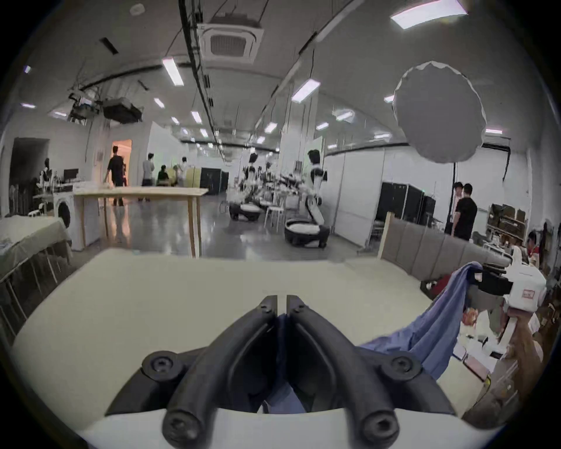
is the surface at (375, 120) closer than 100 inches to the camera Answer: No
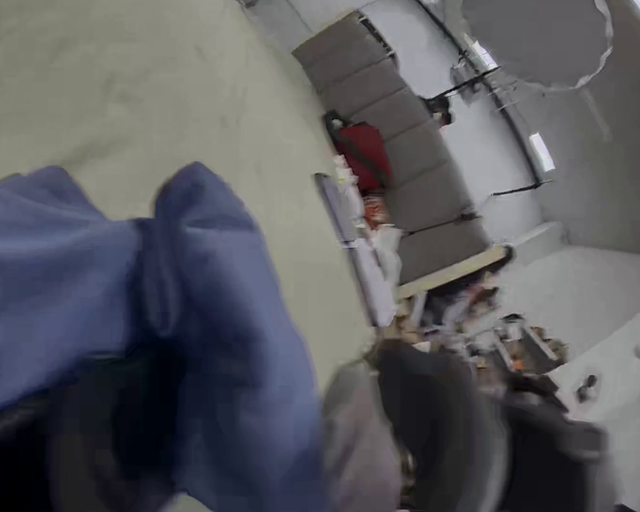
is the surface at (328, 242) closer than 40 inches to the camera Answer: Yes
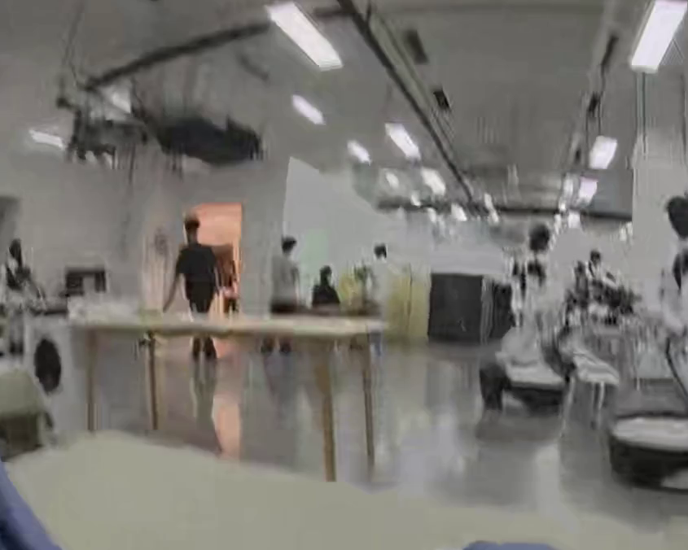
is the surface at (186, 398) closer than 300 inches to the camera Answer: Yes
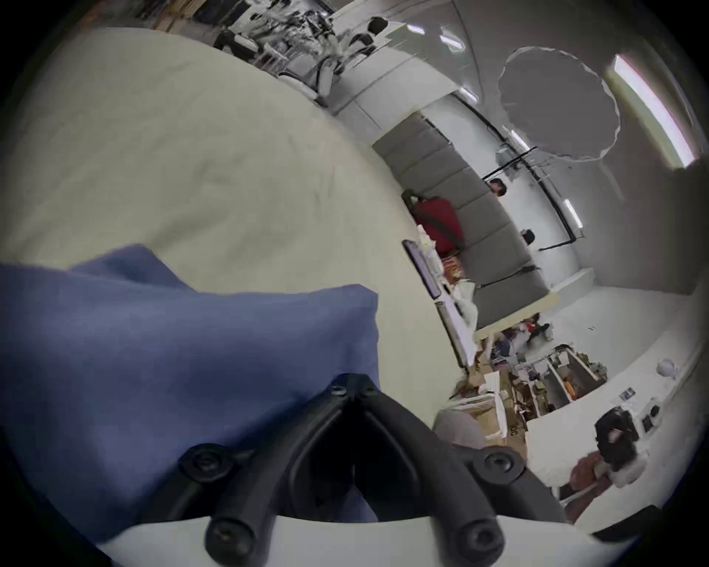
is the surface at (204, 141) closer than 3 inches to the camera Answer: No
